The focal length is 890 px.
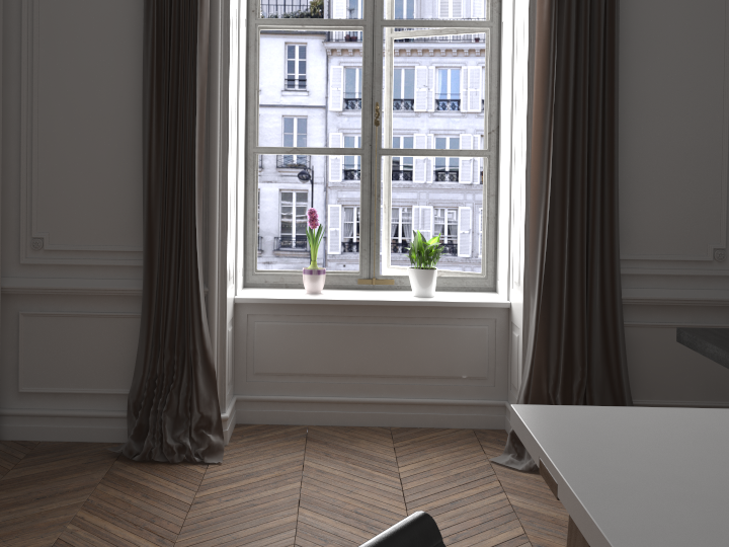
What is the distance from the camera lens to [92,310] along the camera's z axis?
4487mm

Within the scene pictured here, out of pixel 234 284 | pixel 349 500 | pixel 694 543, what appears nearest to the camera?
pixel 694 543

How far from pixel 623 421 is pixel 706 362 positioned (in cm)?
238

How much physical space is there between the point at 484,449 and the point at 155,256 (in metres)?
1.90

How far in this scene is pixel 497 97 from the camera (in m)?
5.08

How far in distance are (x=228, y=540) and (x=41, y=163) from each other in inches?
83.4

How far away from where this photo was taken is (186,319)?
435 centimetres

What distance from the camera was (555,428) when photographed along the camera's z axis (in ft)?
7.74

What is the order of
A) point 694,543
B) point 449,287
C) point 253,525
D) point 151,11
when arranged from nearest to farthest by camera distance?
point 694,543, point 253,525, point 151,11, point 449,287

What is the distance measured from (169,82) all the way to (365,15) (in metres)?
1.29

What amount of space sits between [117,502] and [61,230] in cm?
143

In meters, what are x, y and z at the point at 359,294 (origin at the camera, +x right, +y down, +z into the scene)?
(-0.03, 0.11, 5.01)

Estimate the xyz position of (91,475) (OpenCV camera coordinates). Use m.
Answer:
(-1.23, 0.90, 4.07)

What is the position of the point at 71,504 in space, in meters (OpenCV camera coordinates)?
(-1.20, 0.95, 3.73)

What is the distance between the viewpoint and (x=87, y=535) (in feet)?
11.3

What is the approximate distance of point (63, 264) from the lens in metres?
4.44

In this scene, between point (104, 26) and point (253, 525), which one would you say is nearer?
point (253, 525)

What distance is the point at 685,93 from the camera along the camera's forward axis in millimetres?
4443

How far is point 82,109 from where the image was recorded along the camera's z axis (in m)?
4.36

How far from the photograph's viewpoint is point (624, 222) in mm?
4512

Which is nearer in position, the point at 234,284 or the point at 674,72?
the point at 674,72

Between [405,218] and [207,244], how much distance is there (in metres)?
3.79

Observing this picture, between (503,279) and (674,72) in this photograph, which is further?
(503,279)
